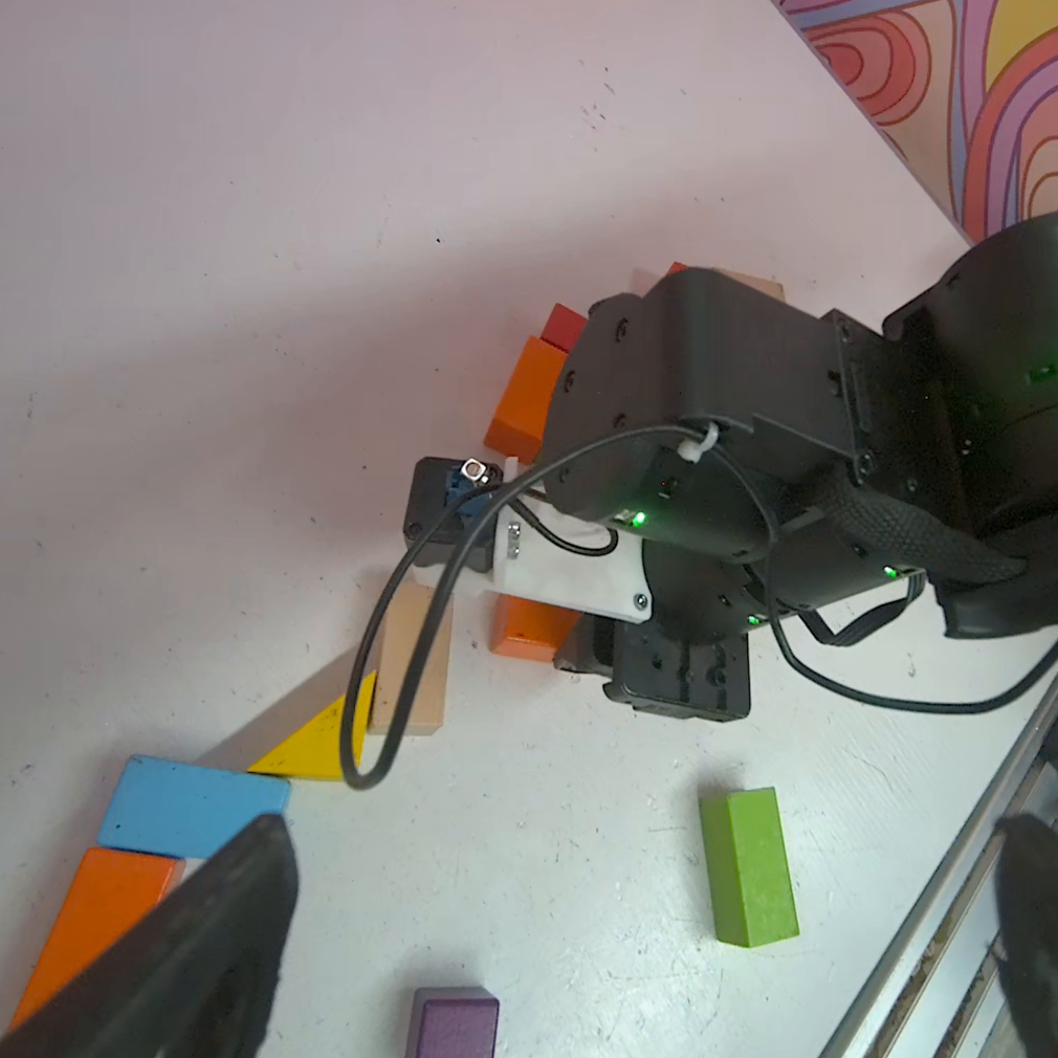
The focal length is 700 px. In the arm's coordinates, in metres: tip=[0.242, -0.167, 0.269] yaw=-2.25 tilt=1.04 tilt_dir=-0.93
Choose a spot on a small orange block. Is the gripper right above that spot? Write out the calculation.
Small orange block: pixel (516, 428)
Spot straight below the gripper: (403, 874)
Gap right in the picture ≈ 0.025 m
Gap up in the picture ≈ 0.197 m
Picture right, in the arm's axes = (cos(yaw), sin(yaw)) = (cos(-2.25), sin(-2.25)) = (-0.628, -0.778)
Picture up, in the arm's axes = (-sin(yaw), cos(yaw)) = (0.778, -0.628)
Move = gap right × picture right + gap up × picture up = 0.025 × (-0.628, -0.778) + 0.197 × (0.778, -0.628) = (0.138, -0.143) m
New position = tip + move = (0.242, -0.167) + (0.138, -0.143) = (0.380, -0.310) m
Length of the move = √(0.138² + (-0.143)²) = 0.199 m
Lined up (within 0.02 m)? 0.199 ≥ 0.02, so no
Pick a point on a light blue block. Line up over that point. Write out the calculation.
Light blue block: pixel (181, 809)
Spot straight below the gripper: (403, 874)
Gap right in the picture ≈ -0.086 m
Gap up in the picture ≈ 0.019 m
Picture right, in the arm's axes = (cos(yaw), sin(yaw)) = (cos(-2.25), sin(-2.25)) = (-0.628, -0.778)
Picture up, in the arm's axes = (-sin(yaw), cos(yaw)) = (0.778, -0.628)
Move = gap right × picture right + gap up × picture up = -0.086 × (-0.628, -0.778) + 0.019 × (0.778, -0.628) = (0.069, 0.055) m
New position = tip + move = (0.242, -0.167) + (0.069, 0.055) = (0.311, -0.112) m
Length of the move = √(0.069² + 0.055²) = 0.088 m
Lined up before the move (within 0.02 m)? 0.088 ≥ 0.02, so no
